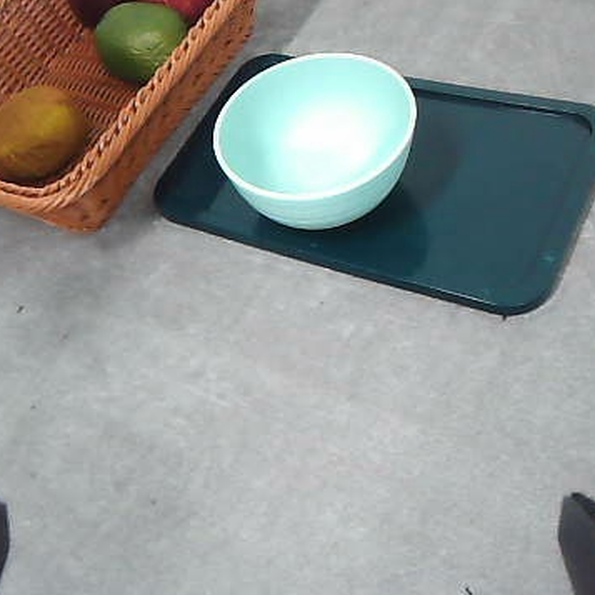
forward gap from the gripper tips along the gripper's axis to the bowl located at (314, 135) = 404 millimetres.
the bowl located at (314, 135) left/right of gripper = Right.
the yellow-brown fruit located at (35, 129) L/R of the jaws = Left.
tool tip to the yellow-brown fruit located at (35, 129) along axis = 414 millimetres.
